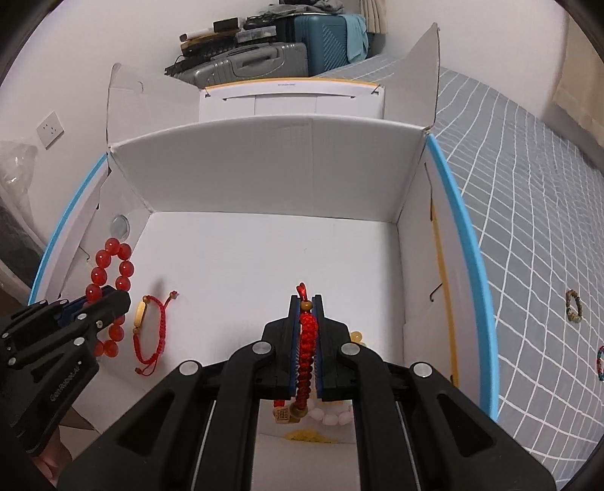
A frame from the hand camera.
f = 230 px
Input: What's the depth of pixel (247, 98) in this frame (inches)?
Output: 13.6 in
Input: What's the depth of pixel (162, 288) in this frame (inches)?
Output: 8.4 in
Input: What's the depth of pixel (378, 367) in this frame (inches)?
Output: 2.6 in
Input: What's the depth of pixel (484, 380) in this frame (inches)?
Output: 2.5 in
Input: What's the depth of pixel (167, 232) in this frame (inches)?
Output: 10.0 in
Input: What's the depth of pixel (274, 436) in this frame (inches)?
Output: 5.5 in
